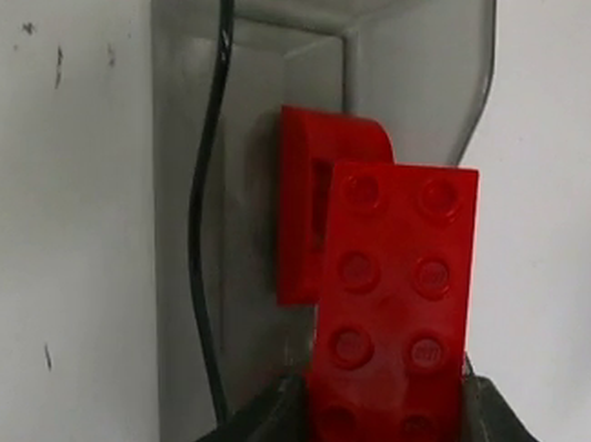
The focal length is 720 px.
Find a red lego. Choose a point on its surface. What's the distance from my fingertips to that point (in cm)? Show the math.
Where the fingertips would meet: pixel (363, 393), depth ≈ 14.9 cm
Red lego: pixel (399, 244), depth ≈ 14.9 cm
Forward = object depth − fingertip depth = 14.9 − 14.9 = 0.0 cm
Right of the fingertips ≈ 0.7 cm
Down from the fingertips ≈ -3.1 cm
Total distance = √(forward² + right² + down²) = √(0.0² + 0.7² + (-3.1)²) = 3.2 cm
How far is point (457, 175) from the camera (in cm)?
15.1
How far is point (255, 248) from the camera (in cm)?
23.1
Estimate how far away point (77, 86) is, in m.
0.197
